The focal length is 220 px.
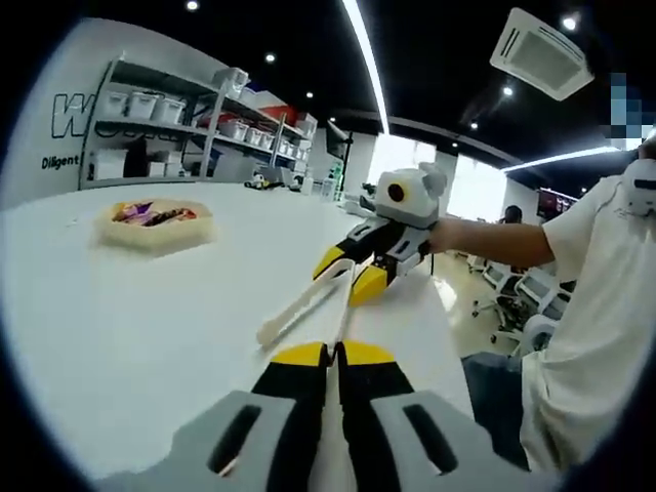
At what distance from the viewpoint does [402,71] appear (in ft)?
7.943

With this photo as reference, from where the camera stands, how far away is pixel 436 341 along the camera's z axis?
0.540 ft

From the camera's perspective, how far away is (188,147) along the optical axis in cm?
218.3

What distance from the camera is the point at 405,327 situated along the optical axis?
0.596 feet

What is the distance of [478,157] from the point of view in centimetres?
434.5

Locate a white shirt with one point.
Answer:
(593, 309)

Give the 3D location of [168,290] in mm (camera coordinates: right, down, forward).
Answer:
(-142, 38, 146)

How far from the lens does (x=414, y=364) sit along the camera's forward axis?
0.441 ft

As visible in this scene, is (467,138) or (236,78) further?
(467,138)

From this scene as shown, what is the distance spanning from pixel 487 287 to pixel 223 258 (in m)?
3.728

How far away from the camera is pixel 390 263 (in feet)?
0.713

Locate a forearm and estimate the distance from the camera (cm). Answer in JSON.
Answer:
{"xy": [492, 237], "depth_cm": 27.4}

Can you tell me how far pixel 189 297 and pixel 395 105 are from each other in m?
4.920

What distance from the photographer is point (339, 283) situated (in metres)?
0.234

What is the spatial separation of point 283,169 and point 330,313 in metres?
3.091

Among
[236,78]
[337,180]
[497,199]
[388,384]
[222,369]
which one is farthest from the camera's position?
[497,199]

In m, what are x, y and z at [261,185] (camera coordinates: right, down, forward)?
(-0.394, -0.346, 1.136)

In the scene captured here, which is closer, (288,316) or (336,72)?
(288,316)

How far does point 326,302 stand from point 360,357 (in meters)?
0.107
